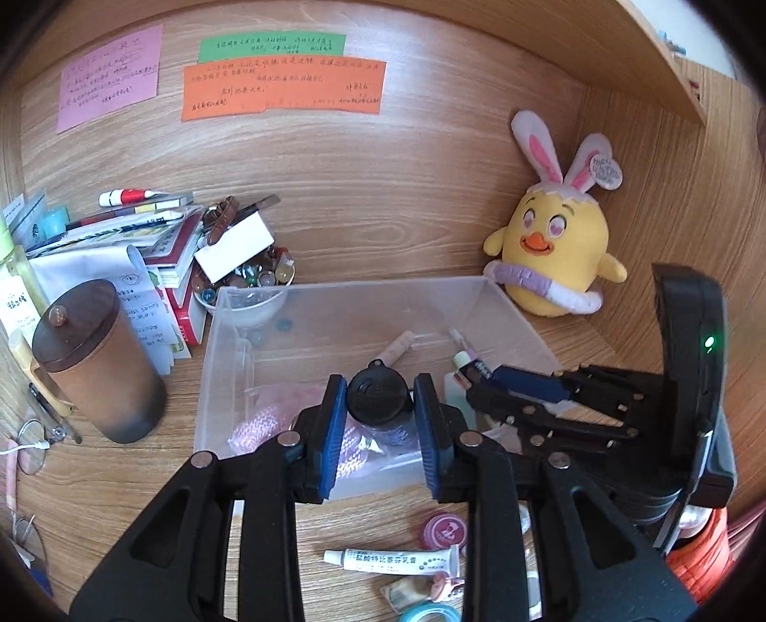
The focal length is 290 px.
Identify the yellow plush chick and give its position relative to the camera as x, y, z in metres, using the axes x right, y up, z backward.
0.204, 0.084, -0.300
